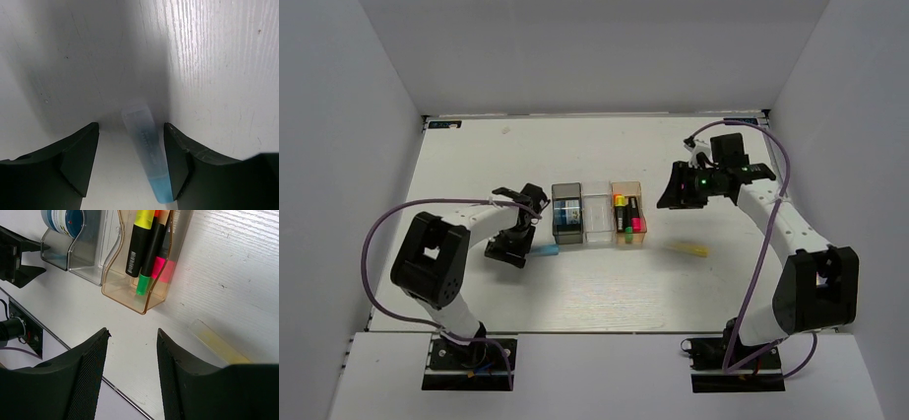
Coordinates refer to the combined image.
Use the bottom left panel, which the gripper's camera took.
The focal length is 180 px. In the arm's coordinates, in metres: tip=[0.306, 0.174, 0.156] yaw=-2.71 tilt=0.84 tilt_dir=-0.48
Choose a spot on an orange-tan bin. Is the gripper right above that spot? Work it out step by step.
Orange-tan bin: at (130, 297)
Where the gripper would land: (190, 302)
Error right in the picture: about -0.078 m
Error up in the picture: about 0.005 m
Picture right, in the arm's axes = (cos(yaw), sin(yaw)) = (cos(-2.71), sin(-2.71)) = (-0.908, -0.418)
Picture up, in the arm's axes = (-sin(yaw), cos(yaw)) = (0.418, -0.908)
Move = error right * picture right + error up * picture up = -0.078 * (-0.908, -0.418) + 0.005 * (0.418, -0.908) = (0.073, 0.028) m
Goal = tip + move = (0.306, 0.174) + (0.073, 0.028) = (0.379, 0.202) m
Distance to move = sqrt(0.073^2 + 0.028^2) = 0.078 m
Lined up (within 0.02 m)? 0.078 >= 0.02, so no
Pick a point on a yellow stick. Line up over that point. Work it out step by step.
Yellow stick: at (218, 346)
Where the gripper would land: (190, 302)
Error right in the picture: about 0.046 m
Error up in the picture: about -0.055 m
Picture right, in the arm's axes = (cos(yaw), sin(yaw)) = (cos(-2.71), sin(-2.71)) = (-0.908, -0.418)
Picture up, in the arm's axes = (-sin(yaw), cos(yaw)) = (0.418, -0.908)
Move = error right * picture right + error up * picture up = 0.046 * (-0.908, -0.418) + (-0.055) * (0.418, -0.908) = (-0.065, 0.031) m
Goal = tip + move = (0.306, 0.174) + (-0.065, 0.031) = (0.241, 0.205) m
Distance to move = sqrt((-0.065)^2 + 0.031^2) = 0.072 m
Already lined up (within 0.02 m)? 0.072 >= 0.02, so no
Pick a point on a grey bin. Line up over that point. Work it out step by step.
Grey bin: at (54, 260)
Where the gripper would land: (190, 302)
Error right in the picture: about -0.239 m
Error up in the picture: about 0.058 m
Picture right, in the arm's axes = (cos(yaw), sin(yaw)) = (cos(-2.71), sin(-2.71)) = (-0.908, -0.418)
Picture up, in the arm's axes = (-sin(yaw), cos(yaw)) = (0.418, -0.908)
Move = error right * picture right + error up * picture up = -0.239 * (-0.908, -0.418) + 0.058 * (0.418, -0.908) = (0.241, 0.047) m
Goal = tip + move = (0.306, 0.174) + (0.241, 0.047) = (0.547, 0.221) m
Distance to move = sqrt(0.241^2 + 0.047^2) = 0.246 m
Already lined up (within 0.02 m)? 0.246 >= 0.02, so no
